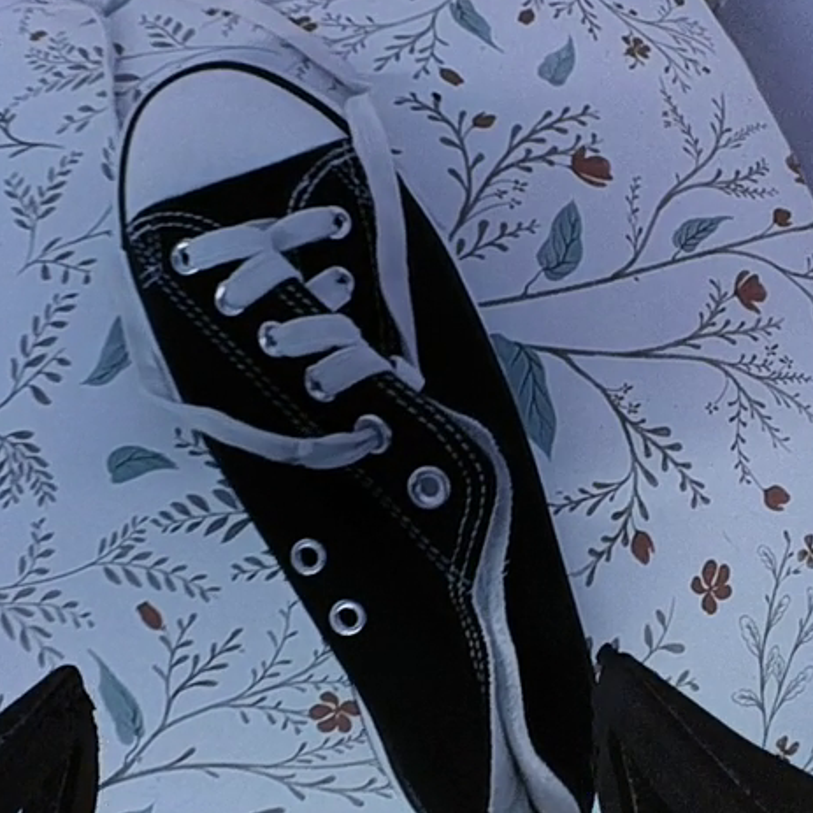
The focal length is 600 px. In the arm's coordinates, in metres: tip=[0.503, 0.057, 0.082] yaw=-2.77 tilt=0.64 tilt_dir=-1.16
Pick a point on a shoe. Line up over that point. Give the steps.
Shoe: pixel (327, 359)
Spot straight below the gripper: (348, 650)
Offset right in the picture ≈ -0.003 m
Offset up in the picture ≈ 0.068 m
Picture right, in the arm's axes = (cos(yaw), sin(yaw)) = (cos(-2.77), sin(-2.77)) = (-0.932, -0.363)
Picture up, in the arm's axes = (-sin(yaw), cos(yaw)) = (0.363, -0.932)
Move = offset right × picture right + offset up × picture up = -0.003 × (-0.932, -0.363) + 0.068 × (0.363, -0.932) = (0.027, -0.062) m
New position = tip + move = (0.503, 0.057) + (0.027, -0.062) = (0.530, -0.005) m
Length of the move = √(0.027² + (-0.062)²) = 0.068 m
Lined up already (within 0.02 m)? 0.068 ≥ 0.02, so no
